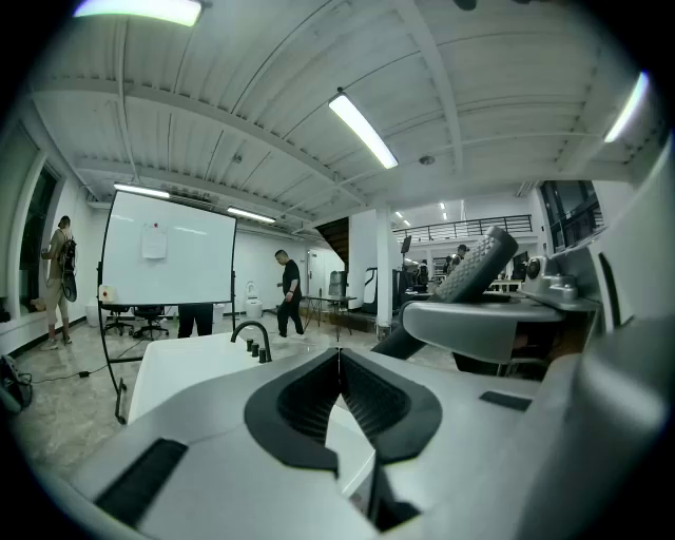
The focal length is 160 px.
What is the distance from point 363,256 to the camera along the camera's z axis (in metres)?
3.910

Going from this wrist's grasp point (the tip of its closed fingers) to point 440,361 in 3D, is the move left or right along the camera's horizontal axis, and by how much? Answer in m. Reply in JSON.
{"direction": "right", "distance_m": 1.432}

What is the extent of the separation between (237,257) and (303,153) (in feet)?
11.907

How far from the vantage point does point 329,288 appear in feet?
17.492

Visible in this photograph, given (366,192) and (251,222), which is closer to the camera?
(366,192)

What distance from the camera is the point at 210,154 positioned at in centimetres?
178.9

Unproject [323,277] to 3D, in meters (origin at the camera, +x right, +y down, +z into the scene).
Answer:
(-0.485, 0.324, 5.891)

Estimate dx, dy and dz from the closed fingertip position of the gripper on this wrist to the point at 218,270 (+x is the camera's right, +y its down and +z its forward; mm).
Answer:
(-1201, -40, 1302)

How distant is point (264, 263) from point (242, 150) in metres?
3.632

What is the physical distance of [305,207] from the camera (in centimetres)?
400.3

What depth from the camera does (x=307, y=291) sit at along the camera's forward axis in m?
5.698

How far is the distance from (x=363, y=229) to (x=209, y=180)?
361.7 cm

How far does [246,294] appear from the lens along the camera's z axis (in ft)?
14.457

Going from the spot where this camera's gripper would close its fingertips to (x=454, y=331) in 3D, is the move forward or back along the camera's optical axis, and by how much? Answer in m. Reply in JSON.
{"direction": "back", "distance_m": 0.024}

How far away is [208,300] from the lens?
1303 mm

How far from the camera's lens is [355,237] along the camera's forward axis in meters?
3.882

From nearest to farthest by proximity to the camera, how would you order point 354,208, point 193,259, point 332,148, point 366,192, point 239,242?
point 193,259
point 332,148
point 366,192
point 354,208
point 239,242

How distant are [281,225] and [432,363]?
537.3 centimetres

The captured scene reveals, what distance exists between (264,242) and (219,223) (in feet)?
12.466

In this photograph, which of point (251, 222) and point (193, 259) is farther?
point (251, 222)

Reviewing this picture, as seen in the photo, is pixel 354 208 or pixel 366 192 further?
pixel 354 208

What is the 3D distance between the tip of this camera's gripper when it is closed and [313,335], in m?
3.222

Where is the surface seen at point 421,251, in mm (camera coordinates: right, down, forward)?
(4033, -841, 7031)

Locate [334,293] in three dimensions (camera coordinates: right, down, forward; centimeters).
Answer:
(-4.7, 79.8, 513.4)

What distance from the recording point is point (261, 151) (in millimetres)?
1967

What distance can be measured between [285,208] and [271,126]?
7.764ft

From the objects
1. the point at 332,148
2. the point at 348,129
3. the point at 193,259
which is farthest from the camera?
the point at 332,148
